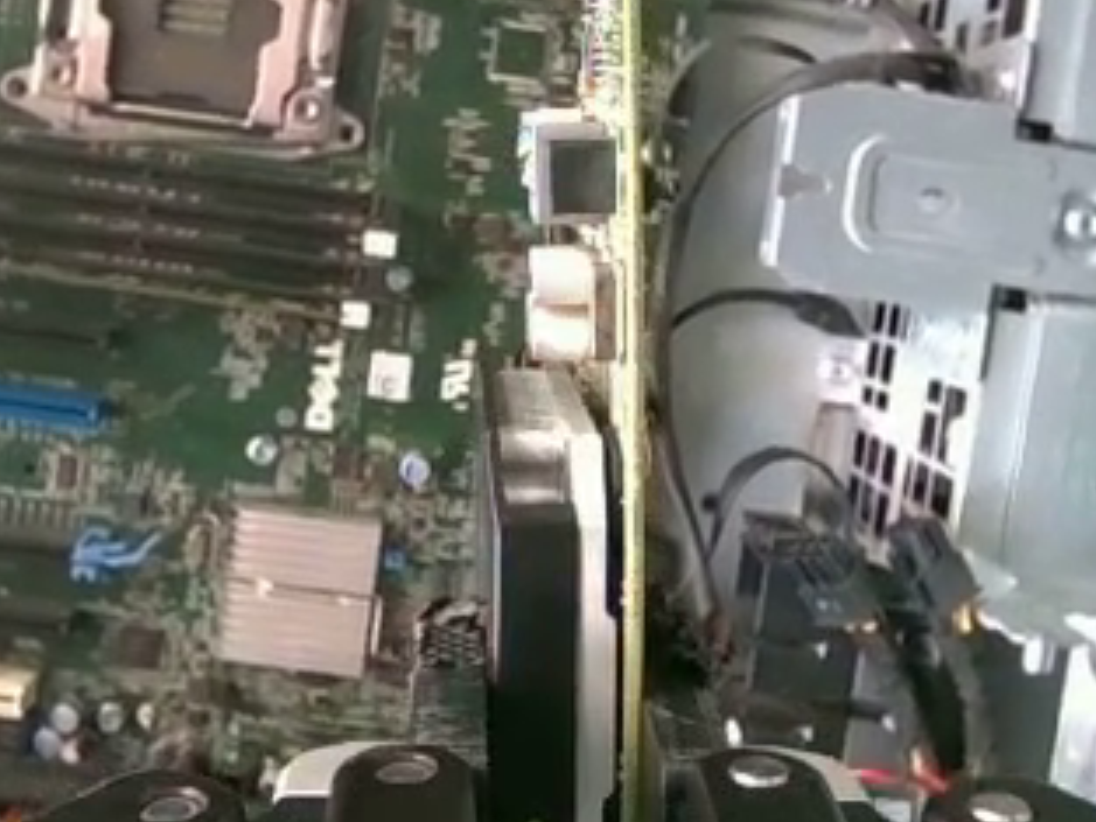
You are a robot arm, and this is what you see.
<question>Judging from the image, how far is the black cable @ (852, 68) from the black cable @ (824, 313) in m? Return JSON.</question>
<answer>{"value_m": 0.10}</answer>
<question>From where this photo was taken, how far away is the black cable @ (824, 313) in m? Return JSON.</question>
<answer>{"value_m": 0.40}</answer>
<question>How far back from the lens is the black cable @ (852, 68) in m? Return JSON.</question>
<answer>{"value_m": 0.32}</answer>
